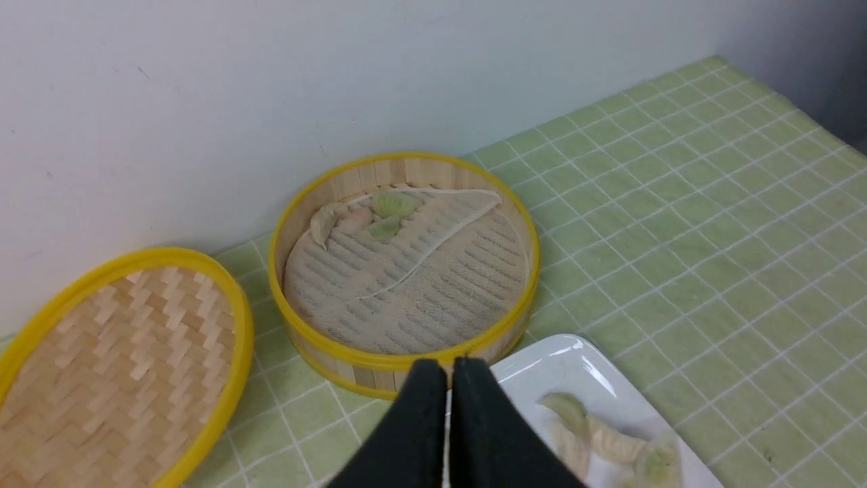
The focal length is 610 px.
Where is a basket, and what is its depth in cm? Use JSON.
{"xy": [368, 371], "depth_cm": 51.9}
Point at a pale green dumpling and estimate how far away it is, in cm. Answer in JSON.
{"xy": [395, 204], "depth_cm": 65.8}
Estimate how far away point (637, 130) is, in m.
0.79
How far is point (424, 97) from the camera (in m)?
0.66
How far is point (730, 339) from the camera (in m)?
0.59
